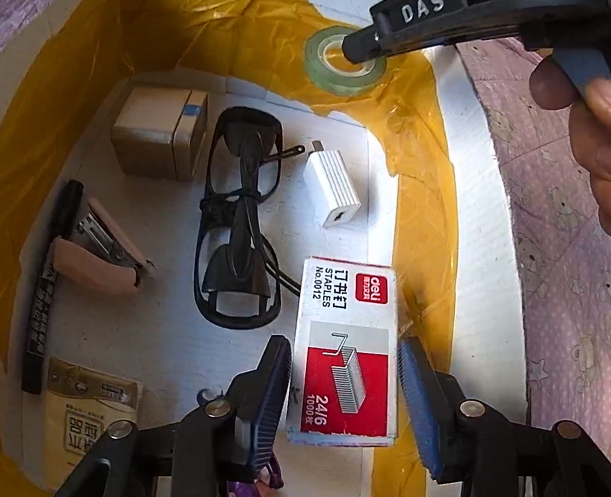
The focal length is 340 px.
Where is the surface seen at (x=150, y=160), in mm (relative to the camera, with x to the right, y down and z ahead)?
(-97, -54, 189)

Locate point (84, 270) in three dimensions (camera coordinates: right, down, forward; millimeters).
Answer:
(-123, 11, 156)

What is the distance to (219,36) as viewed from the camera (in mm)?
198

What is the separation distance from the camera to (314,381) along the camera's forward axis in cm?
10.3

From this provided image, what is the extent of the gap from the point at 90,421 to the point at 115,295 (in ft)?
0.25

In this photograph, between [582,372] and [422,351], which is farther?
[582,372]

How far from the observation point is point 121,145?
17.5 cm

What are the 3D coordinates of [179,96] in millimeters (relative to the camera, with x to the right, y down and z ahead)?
(-80, -93, 183)

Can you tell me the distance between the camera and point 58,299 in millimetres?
162

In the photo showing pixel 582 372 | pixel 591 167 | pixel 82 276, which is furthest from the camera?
pixel 582 372

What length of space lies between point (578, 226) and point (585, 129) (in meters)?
0.33

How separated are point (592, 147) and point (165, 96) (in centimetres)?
22.1

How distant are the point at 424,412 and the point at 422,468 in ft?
0.23

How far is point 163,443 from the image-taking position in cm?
7.0

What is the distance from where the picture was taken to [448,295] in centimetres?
13.2

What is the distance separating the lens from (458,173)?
0.457 feet

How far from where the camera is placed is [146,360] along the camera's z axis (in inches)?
6.58

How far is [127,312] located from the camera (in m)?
0.17

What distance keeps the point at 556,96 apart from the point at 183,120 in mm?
186

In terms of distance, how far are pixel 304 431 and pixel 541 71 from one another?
0.15 meters

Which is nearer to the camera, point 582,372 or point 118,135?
point 118,135

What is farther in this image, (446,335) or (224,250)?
(224,250)

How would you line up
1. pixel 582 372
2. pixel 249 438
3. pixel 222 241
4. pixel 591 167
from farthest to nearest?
pixel 582 372
pixel 222 241
pixel 591 167
pixel 249 438
